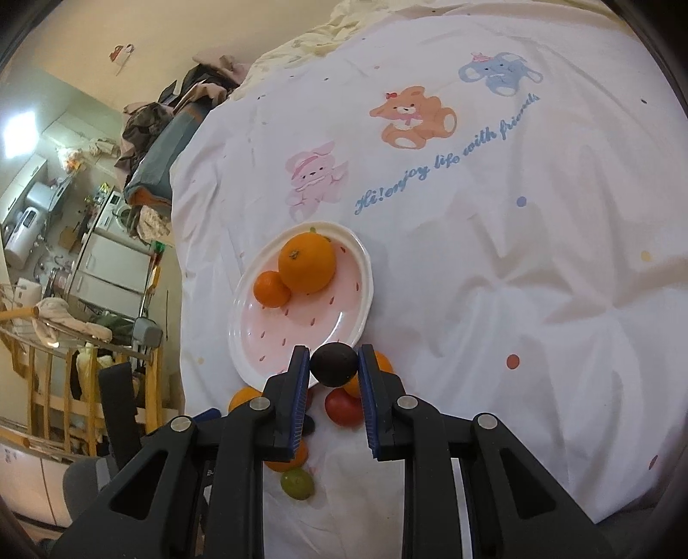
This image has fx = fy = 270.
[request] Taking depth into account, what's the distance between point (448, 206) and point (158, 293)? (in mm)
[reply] 2390
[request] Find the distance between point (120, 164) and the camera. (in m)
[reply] 0.646
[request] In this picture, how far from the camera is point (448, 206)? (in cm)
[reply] 22.4
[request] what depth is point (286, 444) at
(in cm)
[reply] 6.5
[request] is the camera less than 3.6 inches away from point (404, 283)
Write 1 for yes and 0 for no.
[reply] 0
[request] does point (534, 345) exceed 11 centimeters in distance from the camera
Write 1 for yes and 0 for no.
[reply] 1
